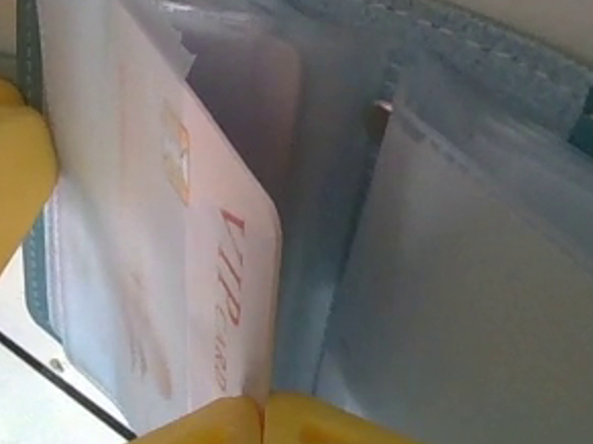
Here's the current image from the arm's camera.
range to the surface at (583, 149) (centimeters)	9
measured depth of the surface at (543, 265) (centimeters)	9
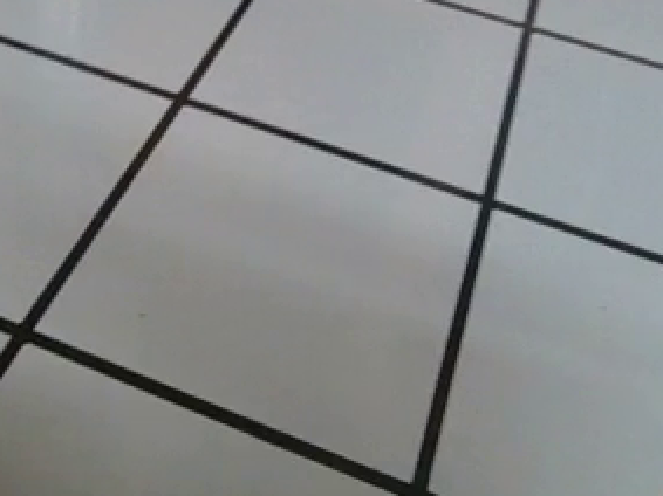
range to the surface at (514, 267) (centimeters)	27
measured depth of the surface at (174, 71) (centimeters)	30
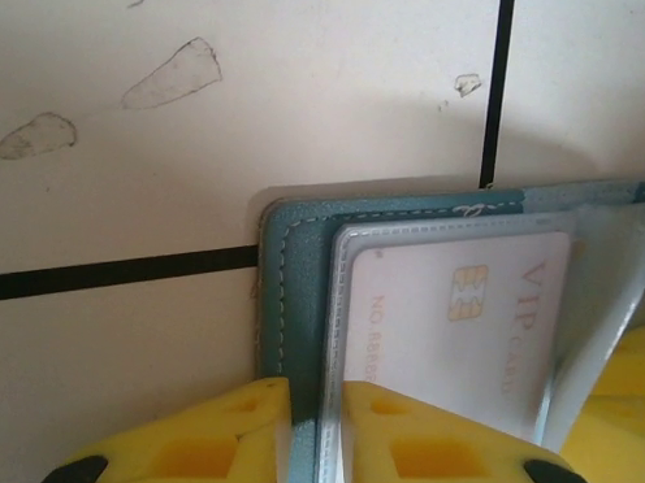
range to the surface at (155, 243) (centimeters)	8
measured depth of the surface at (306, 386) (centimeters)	10
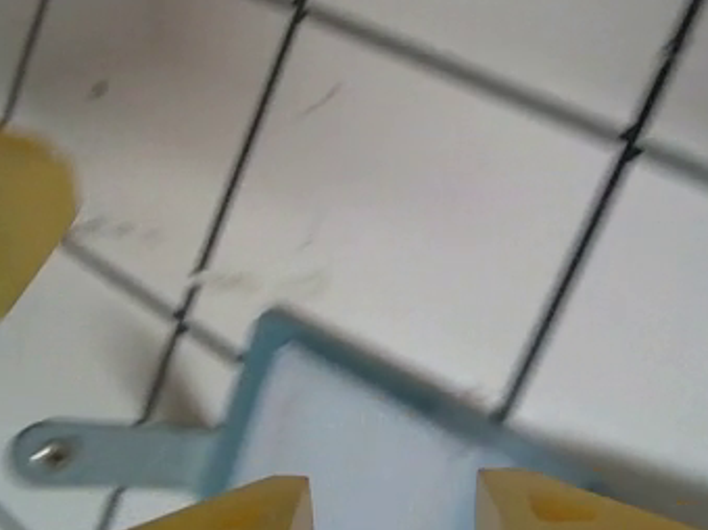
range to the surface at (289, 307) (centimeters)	23
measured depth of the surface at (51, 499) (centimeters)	28
